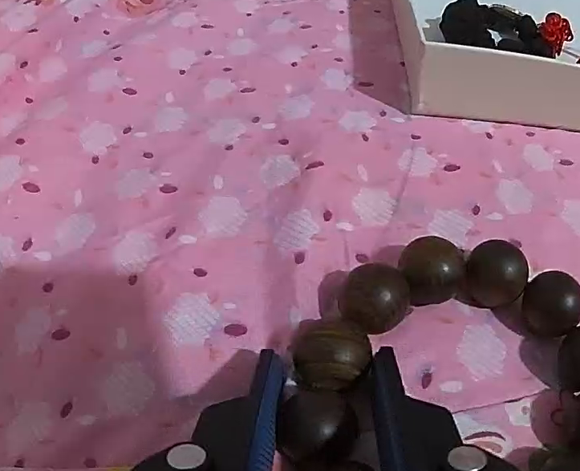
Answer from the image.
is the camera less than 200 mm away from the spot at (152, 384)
Yes.

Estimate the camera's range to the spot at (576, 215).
Approx. 158 mm.

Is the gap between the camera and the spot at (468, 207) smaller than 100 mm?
No.

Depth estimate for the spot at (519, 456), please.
Approx. 106 mm.

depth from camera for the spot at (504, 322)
Approx. 132 mm.

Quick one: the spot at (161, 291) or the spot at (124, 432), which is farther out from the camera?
The spot at (161, 291).

